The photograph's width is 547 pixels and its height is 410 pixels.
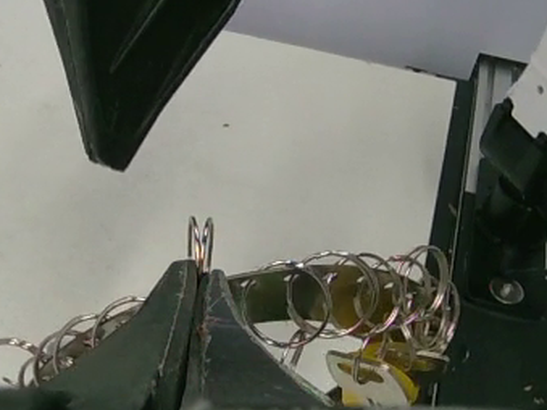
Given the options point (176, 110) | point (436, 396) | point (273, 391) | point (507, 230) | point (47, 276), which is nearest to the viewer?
point (273, 391)

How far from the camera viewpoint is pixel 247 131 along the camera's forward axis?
720 mm

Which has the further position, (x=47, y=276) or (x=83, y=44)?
(x=47, y=276)

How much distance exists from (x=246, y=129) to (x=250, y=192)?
0.328ft

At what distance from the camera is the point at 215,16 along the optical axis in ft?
0.755

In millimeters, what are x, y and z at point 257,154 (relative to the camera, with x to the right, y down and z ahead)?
(-19, -55, 695)

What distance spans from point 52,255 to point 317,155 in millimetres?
300

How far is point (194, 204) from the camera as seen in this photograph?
0.636 meters

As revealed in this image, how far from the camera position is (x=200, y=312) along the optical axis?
0.111 m

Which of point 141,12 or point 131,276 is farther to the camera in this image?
point 131,276

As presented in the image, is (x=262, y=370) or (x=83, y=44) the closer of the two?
(x=262, y=370)

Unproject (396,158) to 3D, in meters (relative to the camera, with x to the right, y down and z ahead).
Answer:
(0.133, -0.050, 0.709)

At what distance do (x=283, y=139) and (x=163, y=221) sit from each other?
0.178 m

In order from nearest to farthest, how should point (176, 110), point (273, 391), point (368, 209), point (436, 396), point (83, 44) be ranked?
point (273, 391) < point (83, 44) < point (436, 396) < point (368, 209) < point (176, 110)

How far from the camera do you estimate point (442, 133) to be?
0.748m

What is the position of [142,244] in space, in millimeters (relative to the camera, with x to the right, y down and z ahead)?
(-124, 38, 595)

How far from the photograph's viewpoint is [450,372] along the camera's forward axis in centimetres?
53.5

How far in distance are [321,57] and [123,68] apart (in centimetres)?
63.5

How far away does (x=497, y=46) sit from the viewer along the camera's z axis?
2.723ft

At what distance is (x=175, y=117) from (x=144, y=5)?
0.513 metres

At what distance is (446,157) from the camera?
0.719 metres

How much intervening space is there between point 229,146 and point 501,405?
36.8 centimetres

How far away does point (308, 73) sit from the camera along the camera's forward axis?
2.647ft
